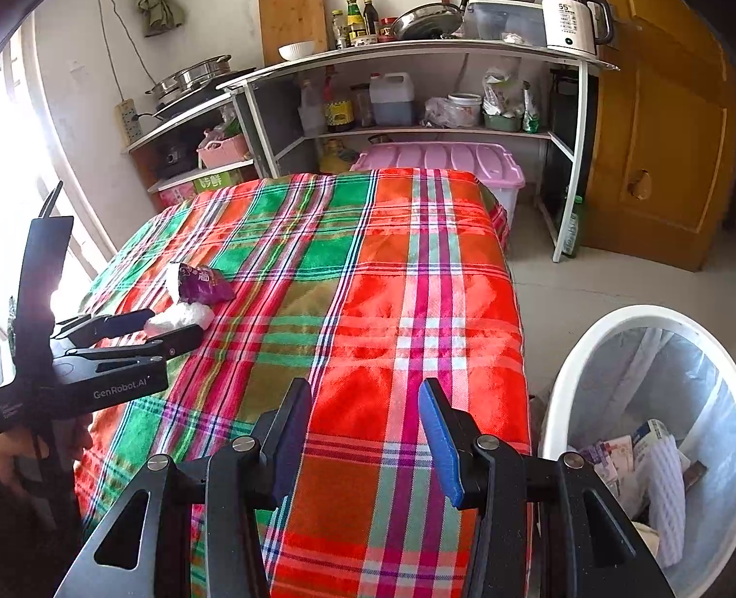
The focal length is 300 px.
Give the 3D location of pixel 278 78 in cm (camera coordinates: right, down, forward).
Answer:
(-33.6, -84.9, 87.7)

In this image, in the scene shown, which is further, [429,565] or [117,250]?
[117,250]

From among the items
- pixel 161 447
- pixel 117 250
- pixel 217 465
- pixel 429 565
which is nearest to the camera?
pixel 217 465

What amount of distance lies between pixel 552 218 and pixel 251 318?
1.16m

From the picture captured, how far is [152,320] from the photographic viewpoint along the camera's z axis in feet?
0.67

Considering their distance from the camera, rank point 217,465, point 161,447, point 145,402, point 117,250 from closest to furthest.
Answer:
point 217,465 → point 161,447 → point 145,402 → point 117,250

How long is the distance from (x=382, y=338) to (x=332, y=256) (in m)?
0.10

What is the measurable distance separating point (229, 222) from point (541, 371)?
0.75m

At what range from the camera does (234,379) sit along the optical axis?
18.2cm

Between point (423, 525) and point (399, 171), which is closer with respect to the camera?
point (423, 525)

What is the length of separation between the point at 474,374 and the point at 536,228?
1145 millimetres

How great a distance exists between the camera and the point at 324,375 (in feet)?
0.57

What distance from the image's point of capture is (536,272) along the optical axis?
89.9 centimetres

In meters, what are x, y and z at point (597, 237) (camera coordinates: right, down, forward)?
(0.887, -0.250, 0.888)

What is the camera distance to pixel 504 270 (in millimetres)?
222

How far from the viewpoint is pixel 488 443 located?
74 mm

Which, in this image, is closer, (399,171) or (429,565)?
(429,565)

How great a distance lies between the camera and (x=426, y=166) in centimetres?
83.6

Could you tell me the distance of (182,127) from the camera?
944mm

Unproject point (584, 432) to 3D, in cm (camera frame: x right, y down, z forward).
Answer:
(20.7, 12.3, 20.9)

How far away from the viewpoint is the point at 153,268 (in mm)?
319

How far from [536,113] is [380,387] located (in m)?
1.13

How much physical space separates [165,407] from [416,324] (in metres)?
0.19
